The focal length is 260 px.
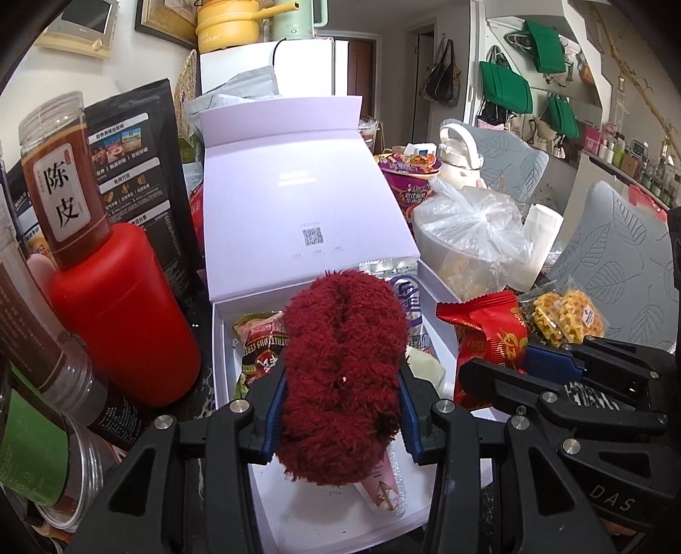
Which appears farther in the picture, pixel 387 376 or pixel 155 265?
pixel 155 265

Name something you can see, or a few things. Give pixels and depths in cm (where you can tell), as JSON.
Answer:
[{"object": "snack packet", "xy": [260, 341], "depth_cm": 18.9}, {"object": "pink-tipped wrapper", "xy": [383, 490], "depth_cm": 14.6}, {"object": "open white box", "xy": [221, 354], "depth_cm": 20.0}, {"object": "red bottle", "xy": [124, 311], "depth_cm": 13.4}, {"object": "brown-filled jar", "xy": [60, 175]}]

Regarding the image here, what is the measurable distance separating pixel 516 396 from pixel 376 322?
7.0 centimetres

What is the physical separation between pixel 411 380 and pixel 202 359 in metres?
0.229

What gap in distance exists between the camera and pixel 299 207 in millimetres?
271

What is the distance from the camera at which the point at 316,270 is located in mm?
249

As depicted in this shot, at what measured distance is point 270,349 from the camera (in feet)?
0.608

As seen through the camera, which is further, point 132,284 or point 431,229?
point 431,229

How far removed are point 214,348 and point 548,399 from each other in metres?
0.215

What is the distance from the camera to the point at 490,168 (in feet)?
1.918

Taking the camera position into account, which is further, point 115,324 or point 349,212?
point 349,212

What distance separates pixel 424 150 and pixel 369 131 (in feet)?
0.582

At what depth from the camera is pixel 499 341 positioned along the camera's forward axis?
10.4cm

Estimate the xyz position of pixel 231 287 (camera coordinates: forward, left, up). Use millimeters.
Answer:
(230, 101, 1)

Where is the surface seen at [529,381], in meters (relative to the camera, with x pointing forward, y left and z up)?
(0.082, -0.079, -0.038)

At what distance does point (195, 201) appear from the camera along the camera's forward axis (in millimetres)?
313

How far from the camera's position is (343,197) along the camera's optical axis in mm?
286

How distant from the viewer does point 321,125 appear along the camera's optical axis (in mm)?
319
